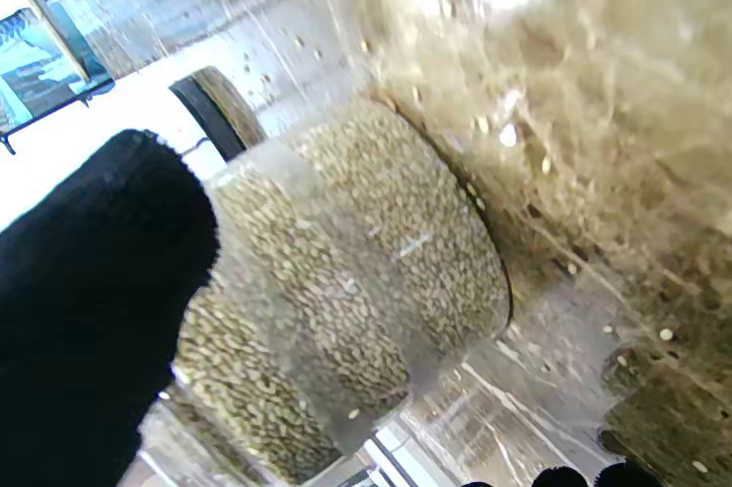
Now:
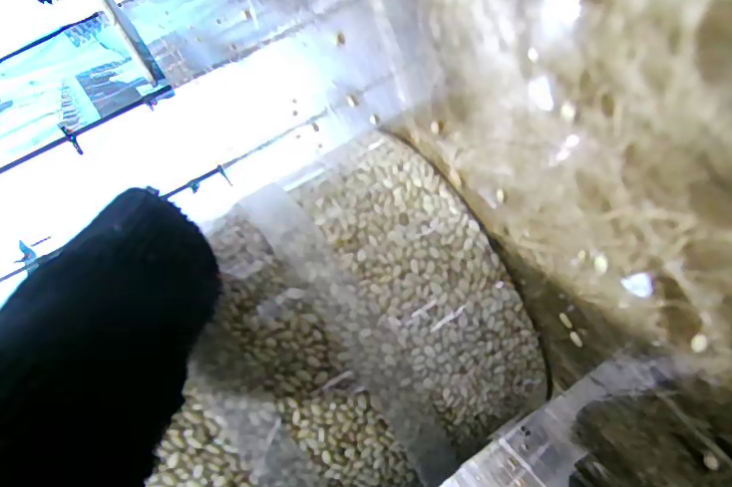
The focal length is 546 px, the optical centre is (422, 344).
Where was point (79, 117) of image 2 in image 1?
[9, 117]
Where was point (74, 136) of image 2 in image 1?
[5, 137]
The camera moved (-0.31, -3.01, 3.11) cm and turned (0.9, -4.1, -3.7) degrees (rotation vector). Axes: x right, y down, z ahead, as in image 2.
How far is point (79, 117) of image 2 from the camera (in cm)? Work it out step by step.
In image 1: (9, 117)
Lens distortion: small
With the camera's turn undone = (9, 117) rotated by (-0.9, 4.1, 3.7) degrees = (84, 114)
Disparity in x = 84 − 79 = 5 px, too small to triangulate
Depth ≈ 241.1 cm
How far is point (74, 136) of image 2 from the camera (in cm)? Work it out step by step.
In image 1: (5, 137)
Lens distortion: small
With the camera's turn undone = (5, 137) rotated by (-0.9, 4.1, 3.7) degrees = (79, 133)
Disparity in x = 79 − 74 = 5 px, too small to triangulate
Depth ≈ 235.3 cm
